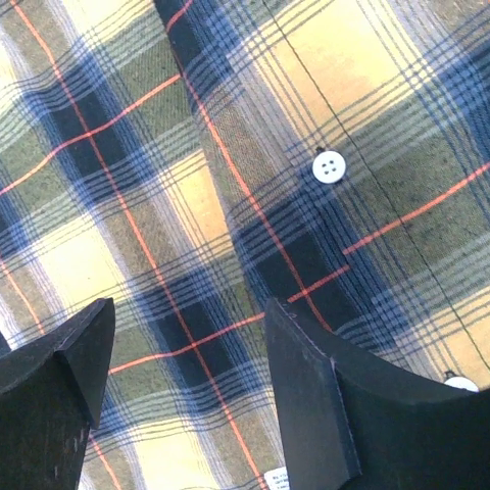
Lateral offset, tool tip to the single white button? 6.1 centimetres right
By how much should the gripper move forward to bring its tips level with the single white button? ~5.3 centimetres
